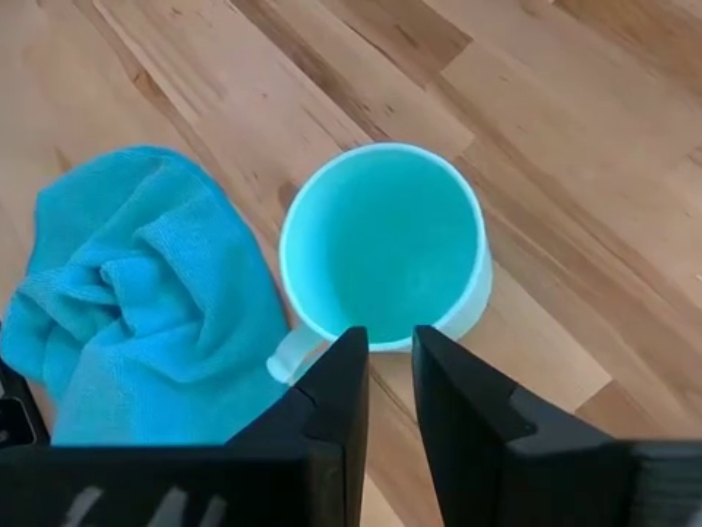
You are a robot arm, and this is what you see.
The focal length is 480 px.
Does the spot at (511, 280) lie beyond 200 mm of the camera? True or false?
true
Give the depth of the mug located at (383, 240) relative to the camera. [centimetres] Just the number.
27.1
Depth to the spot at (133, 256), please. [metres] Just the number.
0.320
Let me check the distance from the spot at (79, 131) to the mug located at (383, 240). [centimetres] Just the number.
30.5
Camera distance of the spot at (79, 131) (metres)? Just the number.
0.406
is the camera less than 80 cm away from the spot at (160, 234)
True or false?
true
